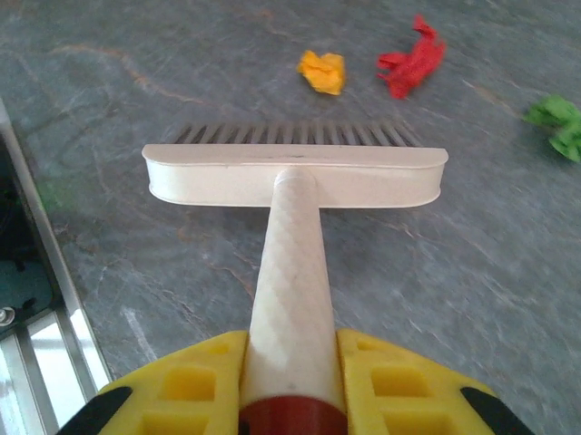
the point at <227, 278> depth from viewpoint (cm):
27.1
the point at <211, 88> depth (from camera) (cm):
34.2
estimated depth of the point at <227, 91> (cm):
34.0
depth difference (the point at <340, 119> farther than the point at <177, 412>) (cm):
26.4
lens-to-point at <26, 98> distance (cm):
34.2
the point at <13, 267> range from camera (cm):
26.7
